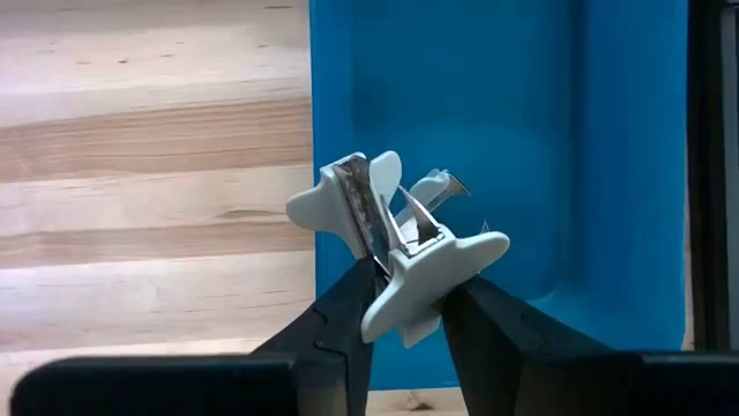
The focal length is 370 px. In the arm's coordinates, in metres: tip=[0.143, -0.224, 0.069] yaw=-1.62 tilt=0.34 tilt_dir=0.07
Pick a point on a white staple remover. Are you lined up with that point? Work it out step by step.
White staple remover: at (393, 231)
Going straight down, the gripper lands at: (411, 273)
Error right in the picture: about -0.006 m
Error up in the picture: about 0.013 m
Picture right, in the arm's axes = (cos(yaw), sin(yaw)) = (cos(-1.62), sin(-1.62)) = (-0.049, -0.999)
Picture up, in the arm's axes = (-sin(yaw), cos(yaw)) = (0.999, -0.049)
Move = error right * picture right + error up * picture up = -0.006 * (-0.049, -0.999) + 0.013 * (0.999, -0.049) = (0.013, 0.005) m
Target = tip + move = (0.143, -0.224) + (0.013, 0.005) = (0.156, -0.219) m
Length of the move = sqrt(0.013^2 + 0.005^2) = 0.014 m
Lined up (within 0.02 m)? 0.014 < 0.02, so yes
